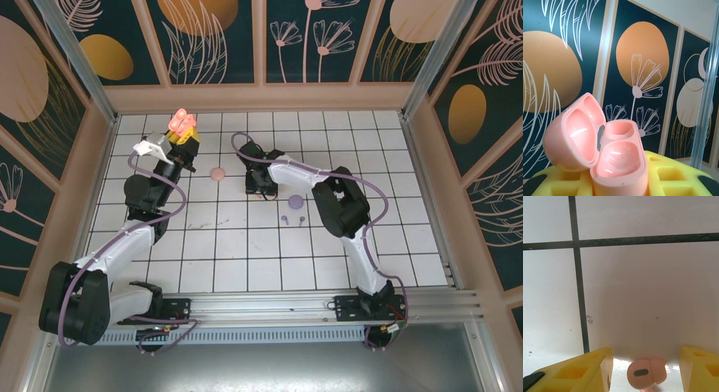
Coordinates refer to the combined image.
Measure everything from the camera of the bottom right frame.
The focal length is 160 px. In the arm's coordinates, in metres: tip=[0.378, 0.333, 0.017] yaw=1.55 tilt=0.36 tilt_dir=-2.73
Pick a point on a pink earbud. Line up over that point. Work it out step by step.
Pink earbud: pixel (645, 372)
Going straight down, the gripper lands at: (645, 355)
Gap right in the image ≈ 0.001 m
Gap up in the image ≈ -0.006 m
Image right, in the arm's axes = (cos(yaw), sin(yaw)) = (cos(1.55), sin(1.55)) = (0.021, 1.000)
Image up, in the arm's axes = (-sin(yaw), cos(yaw)) = (-1.000, 0.021)
Move = gap right · image right + gap up · image up = 0.001 · (0.021, 1.000) + (-0.006) · (-1.000, 0.021) = (0.006, 0.001) m
Goal = tip + move = (0.378, 0.333) + (0.006, 0.001) = (0.384, 0.334) m
Length of the move = √(0.006² + 0.001²) = 0.006 m
Already lined up (within 0.02 m)? 0.006 < 0.02, so yes
